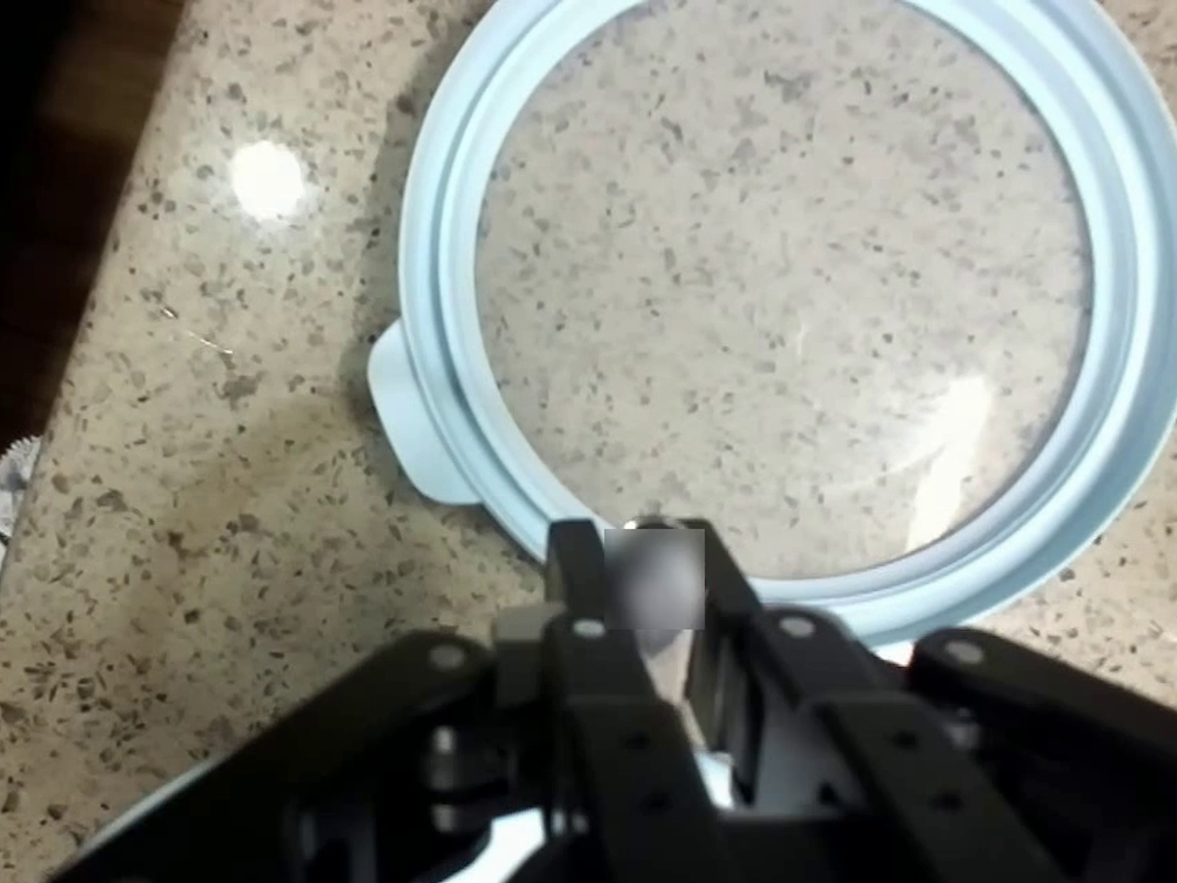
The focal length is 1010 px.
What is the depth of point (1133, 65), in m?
0.245
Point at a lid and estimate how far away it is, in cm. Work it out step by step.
Pixel: (786, 245)
Edges: (478, 289), (1086, 289)
Apparent size = 1086 - 478 = 608 px
Real size ≈ 15.1 cm
Depth = focal length * real size / apparent size = 1010 * 15.1 / 608 = 25.1 cm
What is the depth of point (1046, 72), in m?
0.251
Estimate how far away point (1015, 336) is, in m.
0.251
